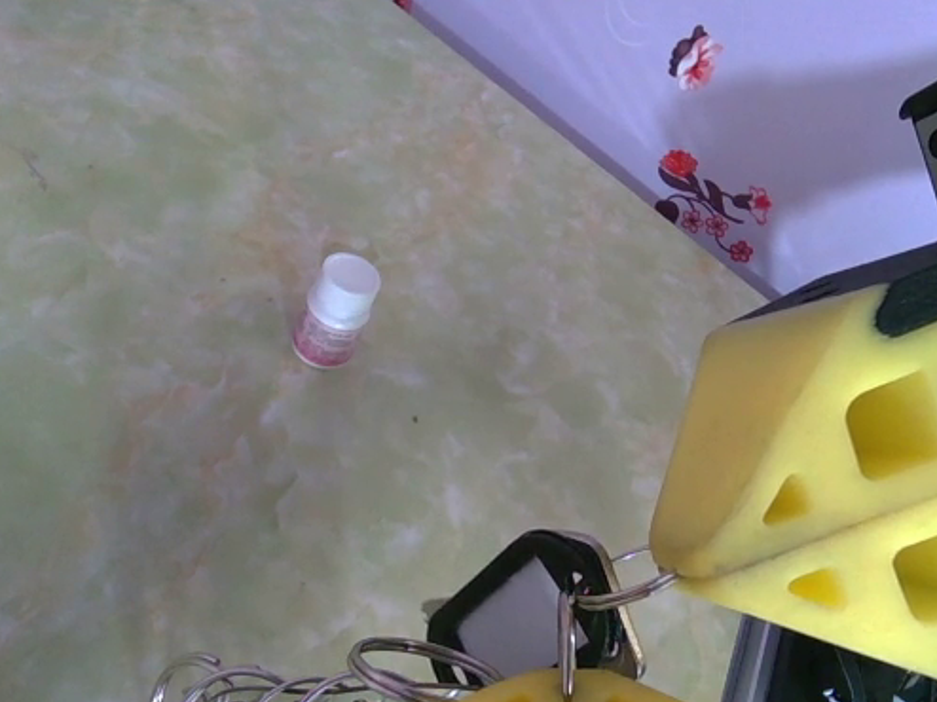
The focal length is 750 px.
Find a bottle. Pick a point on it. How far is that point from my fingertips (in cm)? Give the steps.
Where the fingertips would meet: pixel (568, 663), depth ≈ 9.5 cm
Bottle: pixel (346, 287), depth ≈ 31.9 cm
Ahead = object depth - fingertip depth = 31.9 - 9.5 = 22.4 cm
Right of the fingertips ≈ -9.3 cm
Down from the fingertips ≈ -9.1 cm
Total distance = √(ahead² + right² + down²) = √(22.4² + (-9.3)² + (-9.1)²) = 25.9 cm
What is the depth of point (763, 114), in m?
0.598
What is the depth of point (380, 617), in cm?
29.4
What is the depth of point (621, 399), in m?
0.450
